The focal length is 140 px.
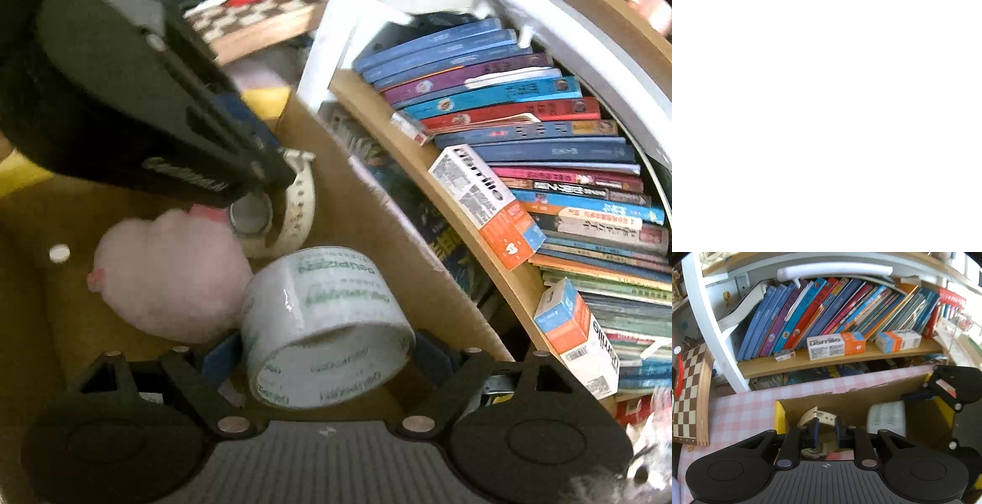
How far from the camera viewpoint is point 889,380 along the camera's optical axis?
34.4 cm

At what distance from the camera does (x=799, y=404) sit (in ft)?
0.60

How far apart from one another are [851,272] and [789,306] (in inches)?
6.80

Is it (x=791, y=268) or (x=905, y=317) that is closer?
(x=791, y=268)

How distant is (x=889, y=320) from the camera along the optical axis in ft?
1.19

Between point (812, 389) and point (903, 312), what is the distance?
34.0cm

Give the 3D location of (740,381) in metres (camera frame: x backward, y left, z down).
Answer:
(-0.321, 0.224, -0.012)

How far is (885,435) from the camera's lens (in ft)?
0.28

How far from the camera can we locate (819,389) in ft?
1.11

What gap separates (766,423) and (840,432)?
236 mm

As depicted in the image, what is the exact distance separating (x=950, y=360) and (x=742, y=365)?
23.30 inches

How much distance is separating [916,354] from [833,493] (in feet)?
1.46

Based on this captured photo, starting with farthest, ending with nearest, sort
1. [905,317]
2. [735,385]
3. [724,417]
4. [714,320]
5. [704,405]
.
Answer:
[905,317] → [735,385] → [724,417] → [704,405] → [714,320]

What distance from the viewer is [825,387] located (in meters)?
0.34

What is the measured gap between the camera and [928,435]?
191 mm

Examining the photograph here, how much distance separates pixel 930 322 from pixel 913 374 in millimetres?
220

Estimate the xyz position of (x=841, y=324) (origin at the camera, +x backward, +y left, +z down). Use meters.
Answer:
(-0.353, -0.037, -0.160)

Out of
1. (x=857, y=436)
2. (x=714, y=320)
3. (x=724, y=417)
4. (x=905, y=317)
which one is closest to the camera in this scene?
(x=857, y=436)

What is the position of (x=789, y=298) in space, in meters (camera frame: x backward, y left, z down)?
(-0.285, 0.090, -0.203)

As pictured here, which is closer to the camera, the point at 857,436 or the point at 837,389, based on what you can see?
the point at 857,436

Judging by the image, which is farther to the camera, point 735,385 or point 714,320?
point 735,385

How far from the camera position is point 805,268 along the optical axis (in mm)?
159

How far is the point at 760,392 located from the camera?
1.125 ft
